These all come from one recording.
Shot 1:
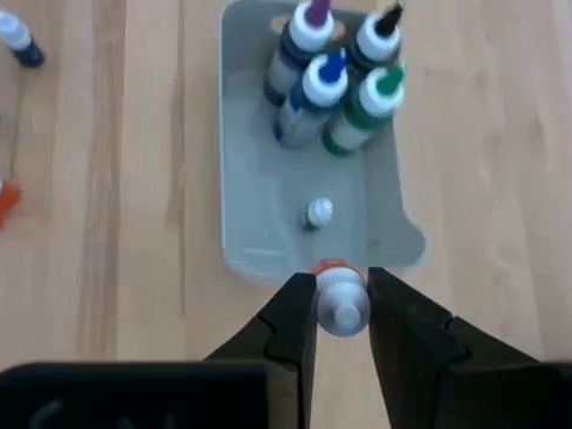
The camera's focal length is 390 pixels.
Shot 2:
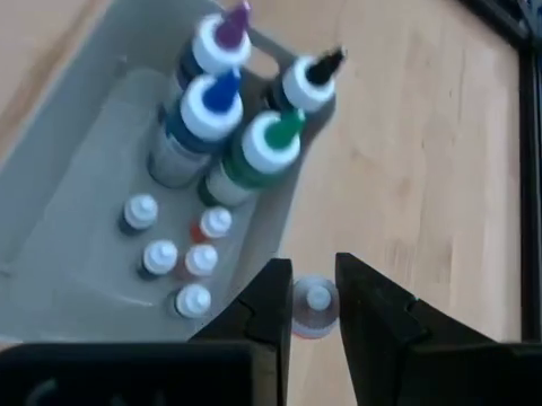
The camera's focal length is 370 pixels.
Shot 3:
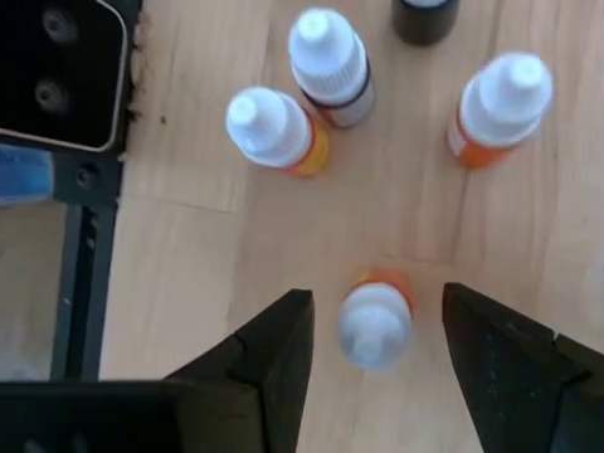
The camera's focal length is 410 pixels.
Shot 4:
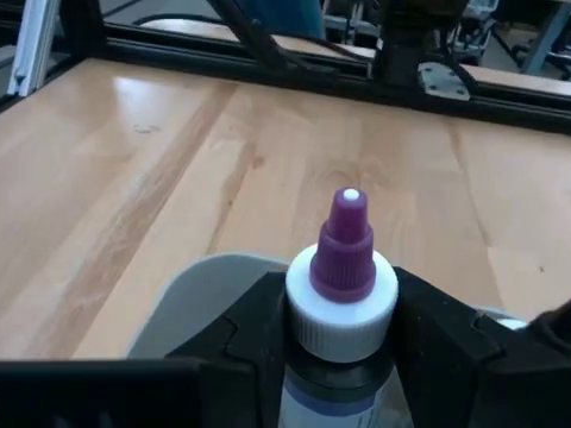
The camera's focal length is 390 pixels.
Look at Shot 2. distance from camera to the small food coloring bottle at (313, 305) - 9.6 cm
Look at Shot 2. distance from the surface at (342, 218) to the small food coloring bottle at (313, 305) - 22.4 cm
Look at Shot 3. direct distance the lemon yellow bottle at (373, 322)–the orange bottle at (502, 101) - 5.3 cm
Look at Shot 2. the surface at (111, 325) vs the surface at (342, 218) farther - the surface at (342, 218)
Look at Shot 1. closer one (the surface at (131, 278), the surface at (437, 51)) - the surface at (131, 278)
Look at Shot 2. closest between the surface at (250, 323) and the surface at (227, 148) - the surface at (250, 323)
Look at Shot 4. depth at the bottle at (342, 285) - 8.1 cm
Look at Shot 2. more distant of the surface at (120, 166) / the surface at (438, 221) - the surface at (438, 221)
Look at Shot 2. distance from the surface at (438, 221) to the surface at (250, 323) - 34.9 cm
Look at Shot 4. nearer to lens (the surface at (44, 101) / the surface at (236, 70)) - the surface at (44, 101)
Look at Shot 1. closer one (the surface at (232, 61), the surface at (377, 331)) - the surface at (377, 331)
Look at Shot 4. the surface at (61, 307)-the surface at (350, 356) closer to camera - the surface at (350, 356)
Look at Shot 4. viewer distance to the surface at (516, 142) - 39.9 cm
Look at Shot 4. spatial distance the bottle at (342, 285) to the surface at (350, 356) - 1.7 cm
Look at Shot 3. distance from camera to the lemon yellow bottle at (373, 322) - 8.9 cm
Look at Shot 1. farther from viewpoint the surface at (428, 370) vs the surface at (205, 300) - the surface at (205, 300)
